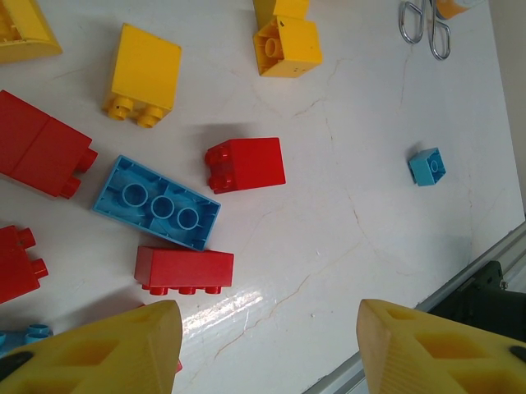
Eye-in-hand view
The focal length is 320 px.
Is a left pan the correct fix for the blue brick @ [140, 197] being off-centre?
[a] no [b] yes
[b]

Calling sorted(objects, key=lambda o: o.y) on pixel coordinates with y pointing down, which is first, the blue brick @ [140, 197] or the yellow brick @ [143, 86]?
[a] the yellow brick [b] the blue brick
[a]

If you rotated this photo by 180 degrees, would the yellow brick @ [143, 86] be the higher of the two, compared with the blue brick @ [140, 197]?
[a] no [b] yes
[a]

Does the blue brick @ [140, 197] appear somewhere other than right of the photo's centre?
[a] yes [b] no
[a]

